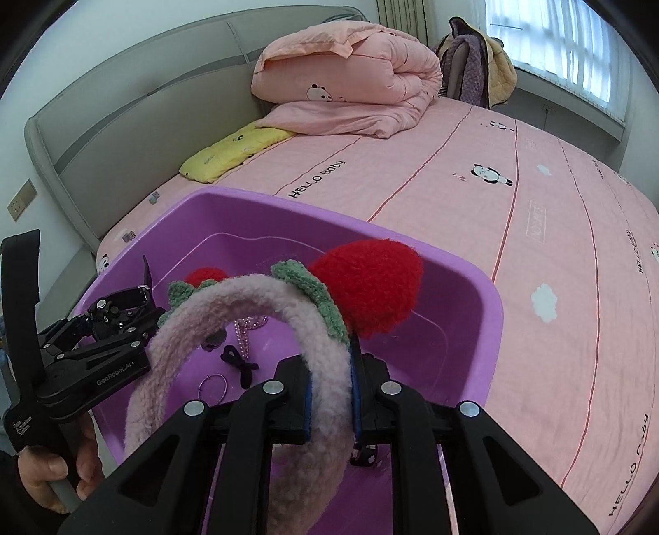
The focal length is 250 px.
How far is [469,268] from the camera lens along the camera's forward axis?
15.6cm

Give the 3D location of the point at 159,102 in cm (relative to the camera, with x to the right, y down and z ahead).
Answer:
(-61.4, -64.0, 57.6)

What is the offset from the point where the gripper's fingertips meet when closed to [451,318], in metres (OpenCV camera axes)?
(0.093, -0.007, 0.051)

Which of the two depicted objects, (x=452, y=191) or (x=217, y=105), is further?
(x=217, y=105)

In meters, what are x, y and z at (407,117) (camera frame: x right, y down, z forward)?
(0.278, -0.592, 0.744)

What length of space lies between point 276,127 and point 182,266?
75.4cm

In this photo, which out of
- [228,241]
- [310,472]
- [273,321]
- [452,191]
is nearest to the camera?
[310,472]

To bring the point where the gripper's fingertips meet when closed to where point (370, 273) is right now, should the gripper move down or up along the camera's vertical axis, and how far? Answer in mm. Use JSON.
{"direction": "up", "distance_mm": 40}

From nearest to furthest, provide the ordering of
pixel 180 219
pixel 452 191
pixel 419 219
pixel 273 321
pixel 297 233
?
pixel 297 233 → pixel 180 219 → pixel 273 321 → pixel 419 219 → pixel 452 191

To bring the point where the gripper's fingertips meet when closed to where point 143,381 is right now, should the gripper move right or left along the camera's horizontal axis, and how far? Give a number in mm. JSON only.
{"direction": "left", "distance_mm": 120}

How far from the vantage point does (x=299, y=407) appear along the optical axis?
0.238 ft

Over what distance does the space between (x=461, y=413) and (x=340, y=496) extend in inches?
9.84

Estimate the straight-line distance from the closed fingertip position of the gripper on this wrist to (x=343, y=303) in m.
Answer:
0.03

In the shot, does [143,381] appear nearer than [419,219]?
Yes

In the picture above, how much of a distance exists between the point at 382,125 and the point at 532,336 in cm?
72.7

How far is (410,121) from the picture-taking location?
757 mm

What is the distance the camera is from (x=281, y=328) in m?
0.35

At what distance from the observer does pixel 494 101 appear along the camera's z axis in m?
1.03

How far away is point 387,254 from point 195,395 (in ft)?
1.09

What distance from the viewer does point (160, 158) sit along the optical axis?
27.70 inches

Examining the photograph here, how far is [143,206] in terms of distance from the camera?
2.278 ft

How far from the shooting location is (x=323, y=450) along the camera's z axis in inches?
2.80

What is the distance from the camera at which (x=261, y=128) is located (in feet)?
2.73

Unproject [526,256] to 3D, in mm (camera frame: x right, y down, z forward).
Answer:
(367, -46, 370)

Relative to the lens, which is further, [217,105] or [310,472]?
[217,105]

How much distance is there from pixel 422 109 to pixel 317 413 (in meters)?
1.13

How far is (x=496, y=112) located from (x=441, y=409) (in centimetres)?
153.4
